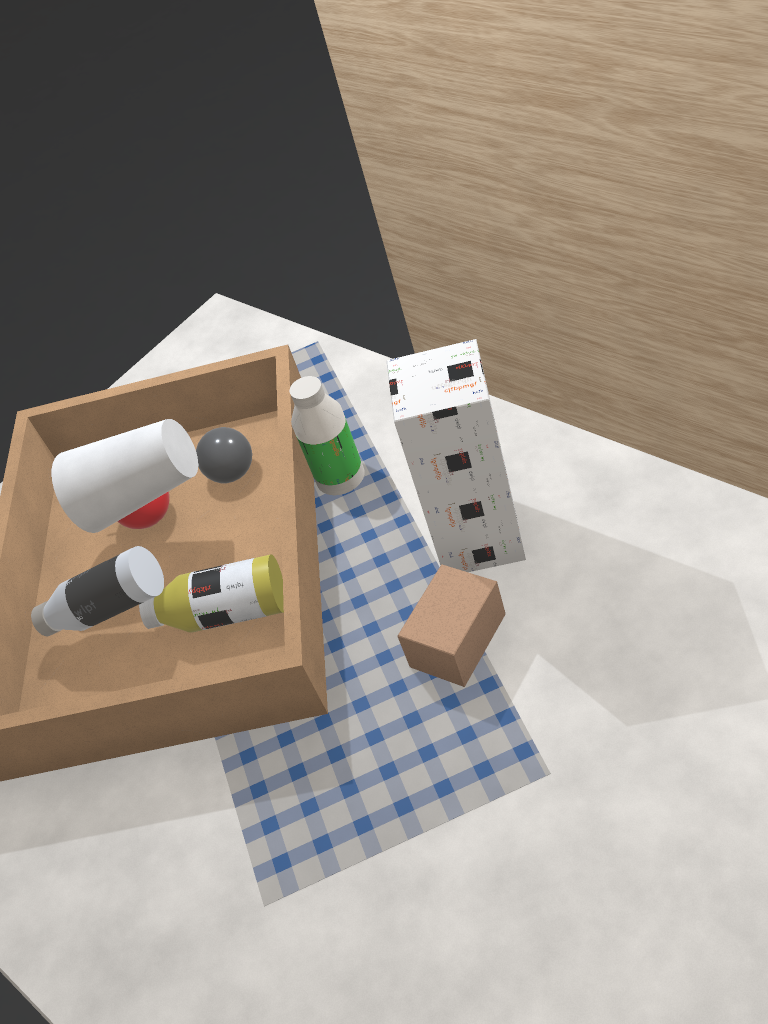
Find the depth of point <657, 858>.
Approximately 78.6 centimetres.
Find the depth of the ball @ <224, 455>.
Approximately 109.5 centimetres.
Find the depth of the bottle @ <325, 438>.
Approximately 103.5 centimetres.
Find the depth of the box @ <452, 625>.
Approximately 89.8 centimetres.
